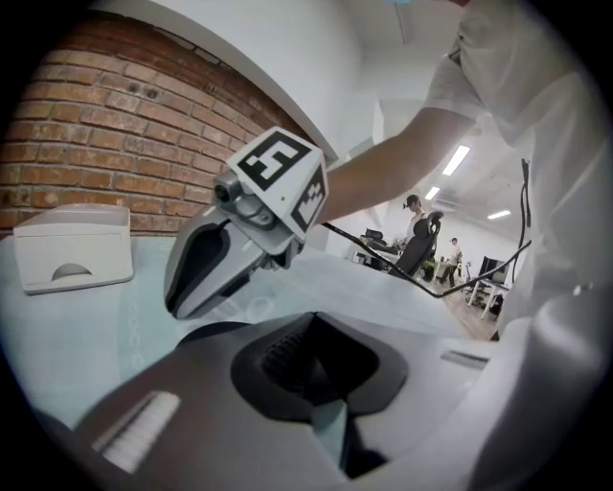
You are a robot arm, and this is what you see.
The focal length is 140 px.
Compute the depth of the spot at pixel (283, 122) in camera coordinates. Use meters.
0.617 m
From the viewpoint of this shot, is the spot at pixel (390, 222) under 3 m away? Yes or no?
No
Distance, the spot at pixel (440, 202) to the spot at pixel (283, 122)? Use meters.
5.455 m
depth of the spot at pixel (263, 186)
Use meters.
0.104 m
